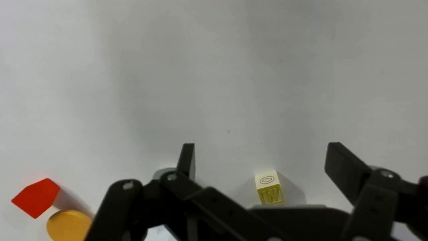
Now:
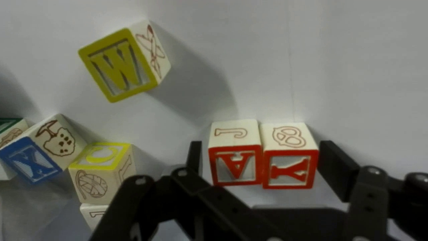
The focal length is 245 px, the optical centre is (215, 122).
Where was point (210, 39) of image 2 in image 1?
[301, 179]
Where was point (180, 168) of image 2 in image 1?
on the gripper
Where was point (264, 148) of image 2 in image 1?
hidden
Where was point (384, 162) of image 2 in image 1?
hidden
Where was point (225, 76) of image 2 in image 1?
[305, 192]
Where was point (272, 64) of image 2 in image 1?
[326, 189]
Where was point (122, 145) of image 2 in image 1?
hidden
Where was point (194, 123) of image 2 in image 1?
hidden
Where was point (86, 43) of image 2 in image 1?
[247, 177]
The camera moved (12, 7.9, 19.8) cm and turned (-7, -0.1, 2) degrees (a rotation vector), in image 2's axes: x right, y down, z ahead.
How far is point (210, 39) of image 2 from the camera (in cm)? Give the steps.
In image 1: (301, 179)
Lens distortion: small
With the camera's turn undone = (301, 179) rotated by (7, 0.1, -2) degrees = (301, 145)
Parallax in y = 145 - 39 = 106 px
Pixels from centre = 145 - 122 = 23 px
Depth = (focal length · move down - pixels from centre · move ahead) / parallax = (245 · 7.9 - 23 · 19.8) / 106 = (1935.5 - 455.4) / 106 = 1480.1 / 106 = 14.0 cm
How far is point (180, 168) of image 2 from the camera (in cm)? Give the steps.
In image 1: it moves with the camera, so can't triangulate
Depth ≈ 12.0 cm
